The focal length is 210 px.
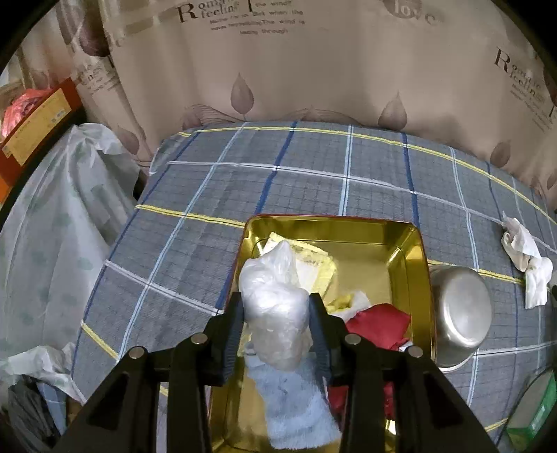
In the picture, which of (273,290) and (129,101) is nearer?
(273,290)

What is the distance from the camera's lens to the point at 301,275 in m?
0.187

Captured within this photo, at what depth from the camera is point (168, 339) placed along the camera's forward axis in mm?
196

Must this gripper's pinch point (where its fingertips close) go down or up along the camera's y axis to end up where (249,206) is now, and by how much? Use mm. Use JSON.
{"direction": "up", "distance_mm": 78}

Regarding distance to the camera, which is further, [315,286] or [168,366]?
[315,286]

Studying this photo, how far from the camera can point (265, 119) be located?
384 mm

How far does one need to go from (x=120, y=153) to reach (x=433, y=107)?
836 mm

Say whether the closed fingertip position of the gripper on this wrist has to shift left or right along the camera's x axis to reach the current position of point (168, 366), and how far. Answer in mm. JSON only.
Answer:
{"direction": "left", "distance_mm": 42}

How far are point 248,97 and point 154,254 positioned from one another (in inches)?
13.05

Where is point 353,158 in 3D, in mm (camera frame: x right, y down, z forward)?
(123, -128, 301)

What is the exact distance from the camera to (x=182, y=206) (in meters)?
0.293

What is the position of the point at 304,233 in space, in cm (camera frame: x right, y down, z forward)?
(3.1, -0.7, 21.8)

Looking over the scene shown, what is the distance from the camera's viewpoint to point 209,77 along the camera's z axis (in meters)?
0.319

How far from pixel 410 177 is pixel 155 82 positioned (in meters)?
0.492

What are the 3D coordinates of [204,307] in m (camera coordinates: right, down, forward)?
(-0.076, 0.072, 0.213)

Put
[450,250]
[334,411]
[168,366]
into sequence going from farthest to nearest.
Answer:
[450,250] → [334,411] → [168,366]

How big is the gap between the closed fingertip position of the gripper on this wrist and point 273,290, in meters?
0.013

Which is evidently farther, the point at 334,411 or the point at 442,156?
the point at 442,156

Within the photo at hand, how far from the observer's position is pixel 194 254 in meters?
0.249

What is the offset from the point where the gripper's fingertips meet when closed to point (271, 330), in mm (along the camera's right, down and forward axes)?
(-1, 16, -17)

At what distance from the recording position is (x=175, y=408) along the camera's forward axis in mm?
42

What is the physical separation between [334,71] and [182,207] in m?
0.324

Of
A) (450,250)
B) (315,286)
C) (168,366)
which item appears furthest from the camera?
(450,250)

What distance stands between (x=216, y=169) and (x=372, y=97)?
0.953ft

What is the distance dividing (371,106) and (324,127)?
0.096 meters

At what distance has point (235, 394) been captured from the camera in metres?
0.158

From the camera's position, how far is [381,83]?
9.55 inches
